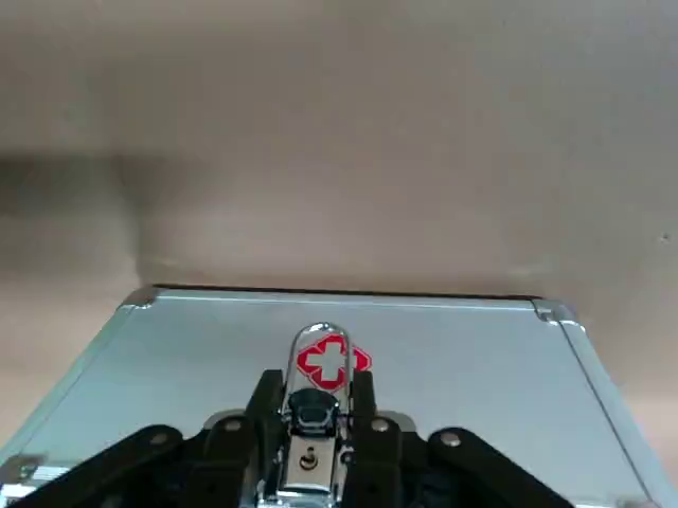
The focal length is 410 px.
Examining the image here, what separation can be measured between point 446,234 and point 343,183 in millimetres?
58

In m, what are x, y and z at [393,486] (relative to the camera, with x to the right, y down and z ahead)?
(0.010, 0.044, 0.078)

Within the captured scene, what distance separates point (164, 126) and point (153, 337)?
102 millimetres

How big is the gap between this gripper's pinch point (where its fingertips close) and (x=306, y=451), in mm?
23

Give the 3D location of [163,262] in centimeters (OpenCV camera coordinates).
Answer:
(-10.2, 0.2, 23.5)

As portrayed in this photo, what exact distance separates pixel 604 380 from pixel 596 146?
0.330 ft

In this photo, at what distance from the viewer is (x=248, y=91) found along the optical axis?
17.9 centimetres

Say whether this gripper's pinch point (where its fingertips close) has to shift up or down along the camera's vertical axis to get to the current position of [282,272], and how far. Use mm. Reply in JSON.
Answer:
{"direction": "up", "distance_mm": 44}

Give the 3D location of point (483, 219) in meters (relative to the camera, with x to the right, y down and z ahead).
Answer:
(0.070, -0.020, 0.201)

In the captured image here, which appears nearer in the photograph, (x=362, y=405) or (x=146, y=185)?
(x=362, y=405)

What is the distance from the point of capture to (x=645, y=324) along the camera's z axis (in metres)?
0.226

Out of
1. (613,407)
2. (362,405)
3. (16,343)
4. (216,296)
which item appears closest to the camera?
(362,405)

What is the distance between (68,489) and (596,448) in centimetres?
16.1

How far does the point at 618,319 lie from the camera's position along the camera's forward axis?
225mm

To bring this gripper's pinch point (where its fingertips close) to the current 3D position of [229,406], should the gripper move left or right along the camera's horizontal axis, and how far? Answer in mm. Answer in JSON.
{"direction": "left", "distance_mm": 37}

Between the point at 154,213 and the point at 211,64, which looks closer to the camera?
the point at 211,64

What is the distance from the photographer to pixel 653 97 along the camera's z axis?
0.165 metres

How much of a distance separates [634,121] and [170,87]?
19.9 centimetres

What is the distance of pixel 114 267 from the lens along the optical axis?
24.0 cm

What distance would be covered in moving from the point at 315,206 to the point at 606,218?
140mm

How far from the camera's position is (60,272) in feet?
0.809

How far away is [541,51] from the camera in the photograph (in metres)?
0.160

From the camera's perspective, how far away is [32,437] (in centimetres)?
15.7

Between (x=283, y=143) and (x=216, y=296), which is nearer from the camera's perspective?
(x=283, y=143)

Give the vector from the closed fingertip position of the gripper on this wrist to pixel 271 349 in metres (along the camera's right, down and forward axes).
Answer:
(-0.024, -0.008, 0.036)

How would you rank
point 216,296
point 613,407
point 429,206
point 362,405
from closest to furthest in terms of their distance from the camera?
point 362,405 → point 613,407 → point 429,206 → point 216,296

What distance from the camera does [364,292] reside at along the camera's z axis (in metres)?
0.232
